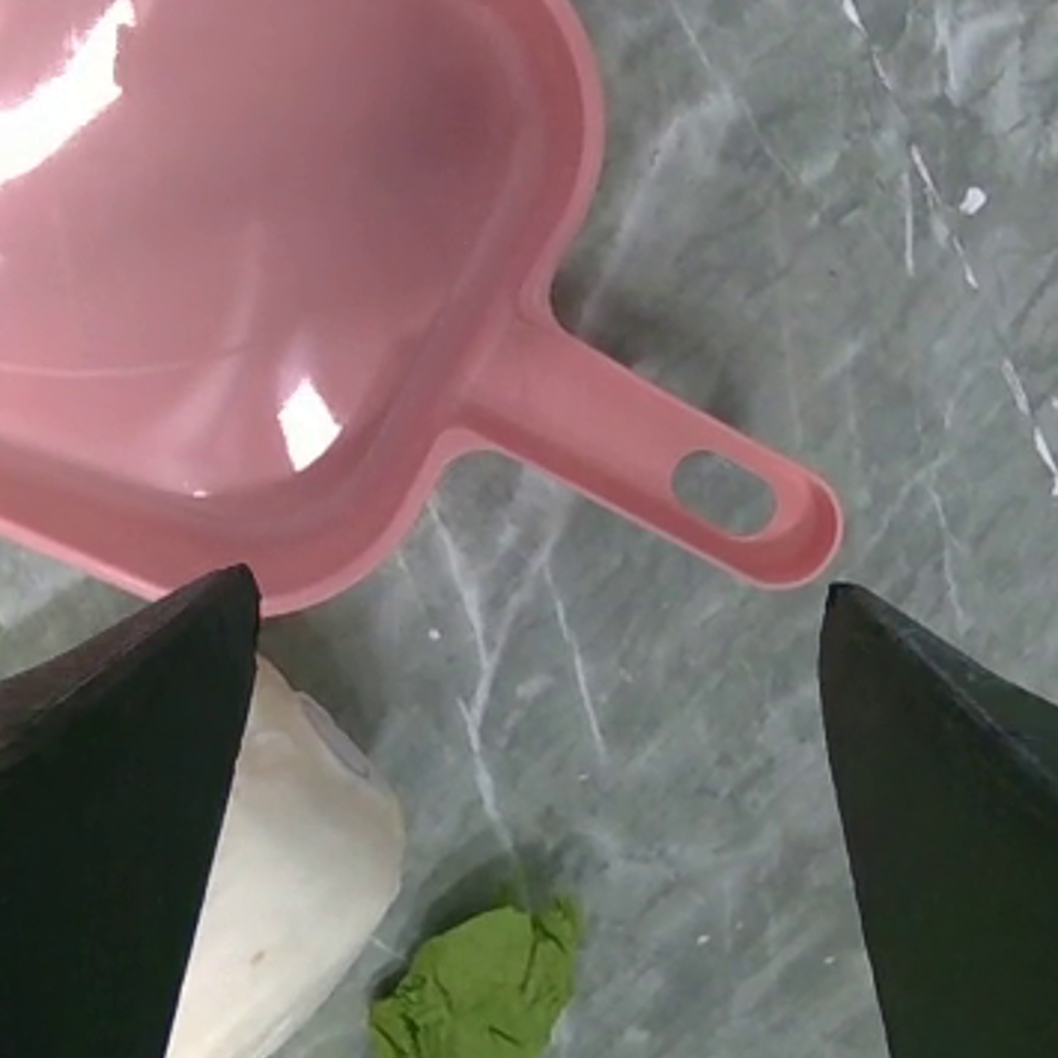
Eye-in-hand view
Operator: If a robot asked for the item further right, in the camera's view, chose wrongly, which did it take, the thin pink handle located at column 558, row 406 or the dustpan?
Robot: the dustpan
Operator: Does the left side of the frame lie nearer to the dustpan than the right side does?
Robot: yes
